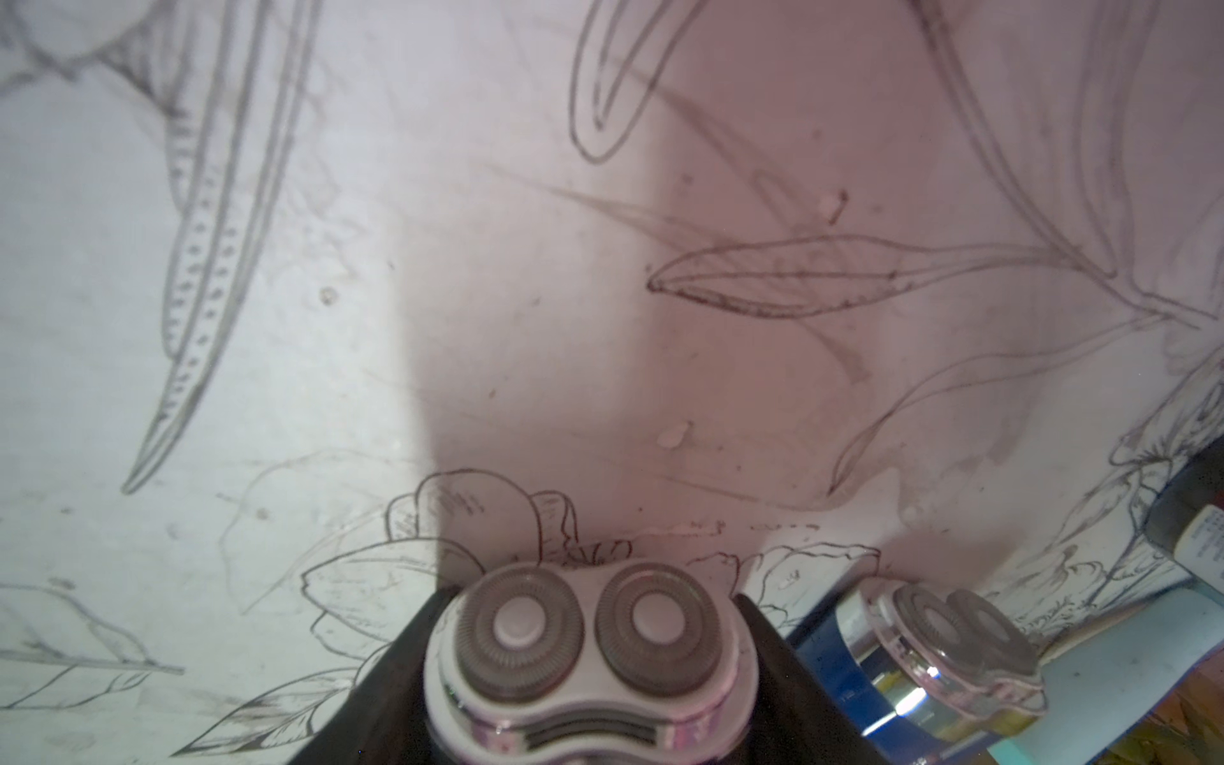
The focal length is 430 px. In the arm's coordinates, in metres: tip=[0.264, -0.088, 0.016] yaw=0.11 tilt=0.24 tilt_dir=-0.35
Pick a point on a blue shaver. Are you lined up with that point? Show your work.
Blue shaver: at (584, 635)
Where the gripper would land: (584, 578)
Gap right in the picture ≈ -0.004 m
Gap up in the picture ≈ 0.025 m (measured in the arm's xy plane; from this camera angle, the point appears below the landing spot)
Picture right, in the arm's axes = (cos(yaw), sin(yaw)) = (cos(0.11), sin(0.11)) = (0.994, 0.110)
Picture up, in the arm's axes = (-sin(yaw), cos(yaw)) = (-0.110, 0.994)
Move = gap right * picture right + gap up * picture up = -0.004 * (0.994, 0.110) + 0.025 * (-0.110, 0.994) = (-0.007, 0.024) m
New position = tip + move = (0.264, -0.088) + (-0.007, 0.024) = (0.257, -0.064) m
Distance to move = sqrt((-0.007)^2 + 0.024^2) = 0.025 m
Lined up (within 0.02 m)? 0.025 >= 0.02, so no
